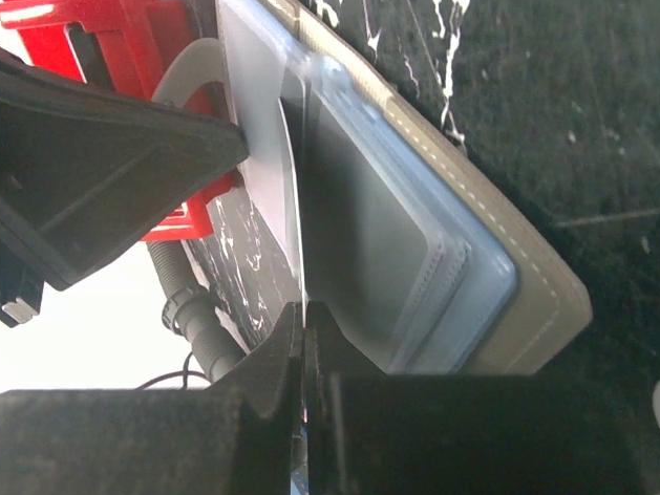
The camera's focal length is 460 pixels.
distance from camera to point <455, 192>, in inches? It's about 3.5 inches away.
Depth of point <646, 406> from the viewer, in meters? Depth: 0.077 meters.
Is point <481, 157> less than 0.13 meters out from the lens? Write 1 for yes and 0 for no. 1
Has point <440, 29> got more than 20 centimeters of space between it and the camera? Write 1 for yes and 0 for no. 0
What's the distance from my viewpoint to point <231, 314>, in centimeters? It's about 48.1 centimeters away.
